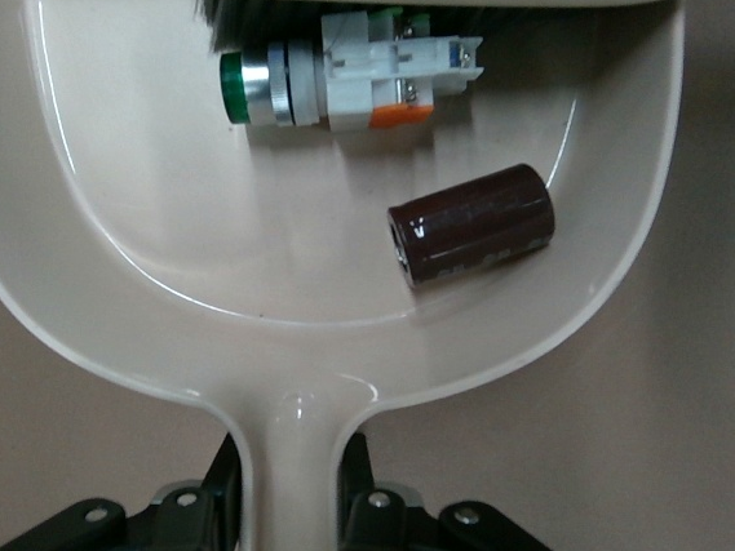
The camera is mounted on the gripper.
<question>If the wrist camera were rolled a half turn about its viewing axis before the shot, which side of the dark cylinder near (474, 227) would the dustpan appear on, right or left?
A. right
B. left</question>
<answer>A</answer>
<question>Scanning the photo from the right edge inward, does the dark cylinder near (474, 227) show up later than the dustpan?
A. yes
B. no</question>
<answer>B</answer>
